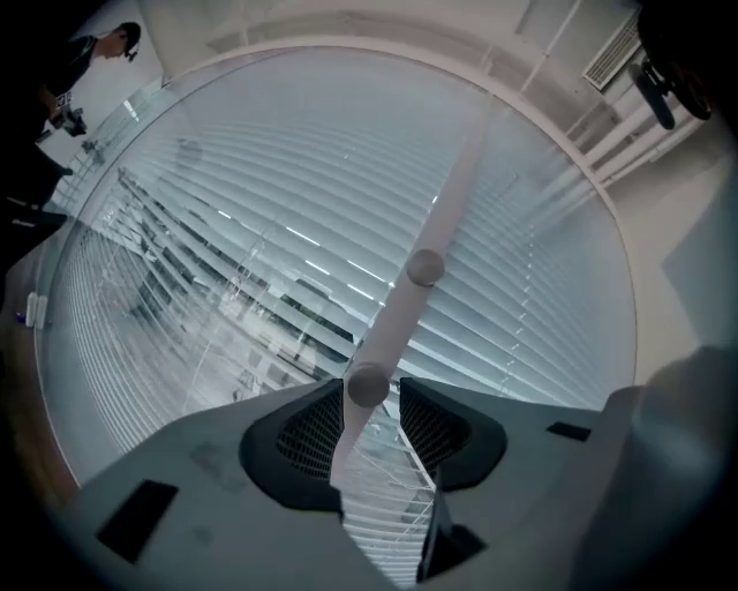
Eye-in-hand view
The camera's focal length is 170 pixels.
Which one is deeper in the image, the knob seen at 367,384 or pixel 377,451? Return JSON. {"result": "pixel 377,451"}
